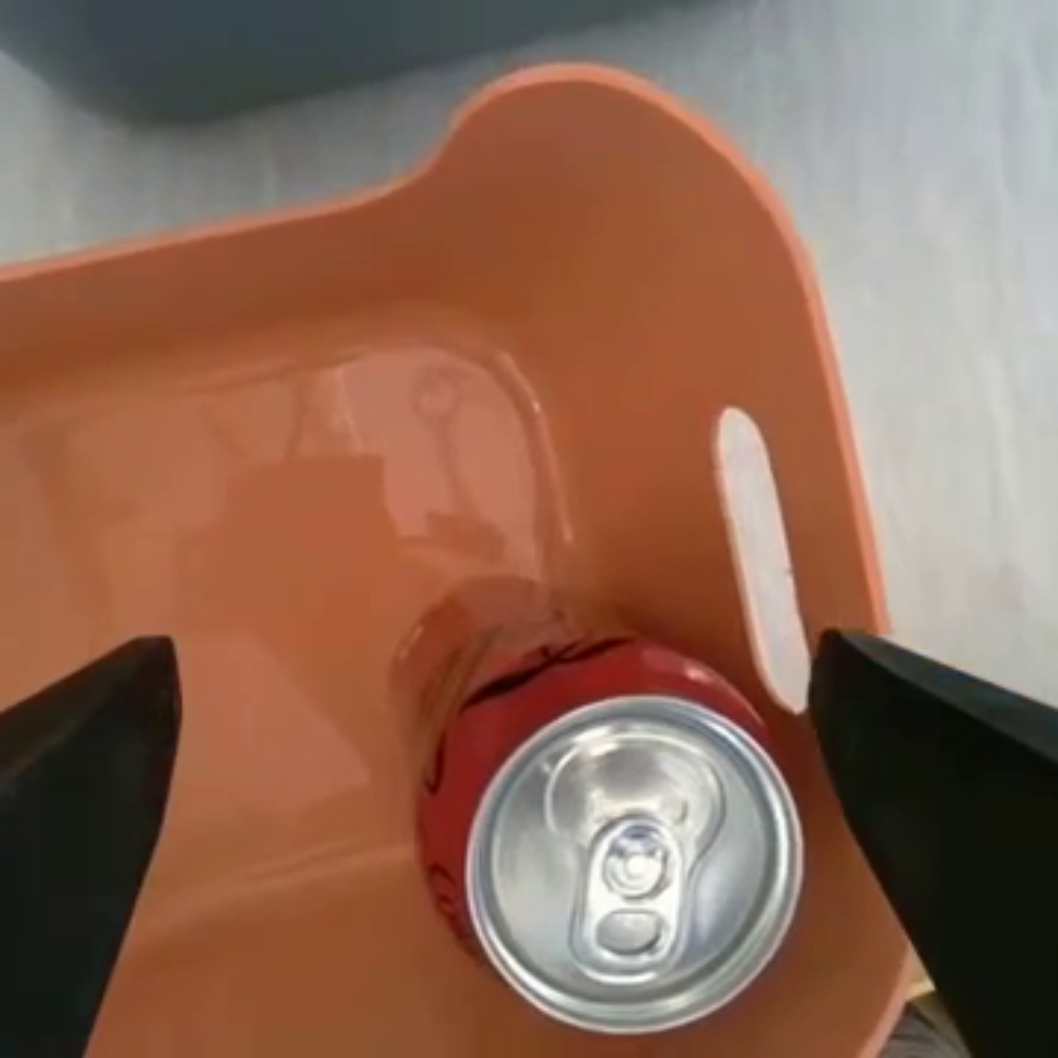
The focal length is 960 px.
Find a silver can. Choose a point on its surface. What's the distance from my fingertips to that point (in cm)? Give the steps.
Where the fingertips would meet: pixel (508, 695), depth: about 10.9 cm
Silver can: pixel (636, 833), depth: about 15.4 cm
Ahead = object depth - fingertip depth = 15.4 - 10.9 = 4.5 cm
Right of the fingertips: about 2.5 cm
Down from the fingertips: about 3.0 cm
Straight-line distance = sqrt(ahead^2 + right^2 + down^2) = sqrt(4.5^2 + 2.5^2 + 3.0^2) = 6.0 cm
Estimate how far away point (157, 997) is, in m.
0.257
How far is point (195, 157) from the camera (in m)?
0.266
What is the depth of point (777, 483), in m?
0.178
